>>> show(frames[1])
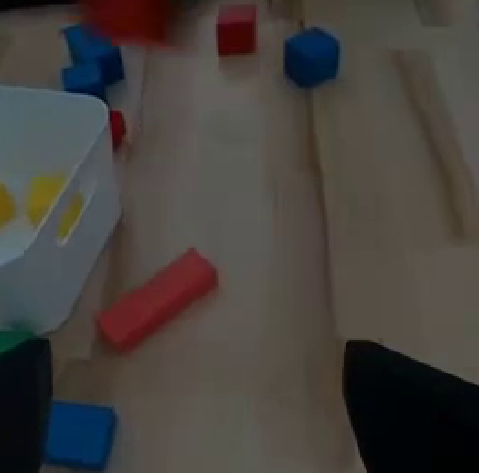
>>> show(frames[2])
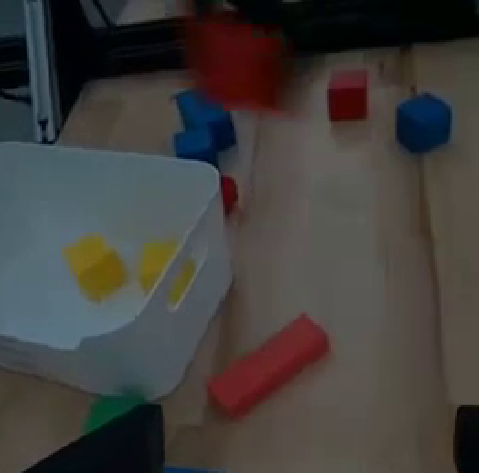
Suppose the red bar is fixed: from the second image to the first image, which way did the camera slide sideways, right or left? right
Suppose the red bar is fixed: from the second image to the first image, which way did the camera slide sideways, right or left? right
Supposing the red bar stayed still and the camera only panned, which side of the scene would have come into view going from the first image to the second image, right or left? left
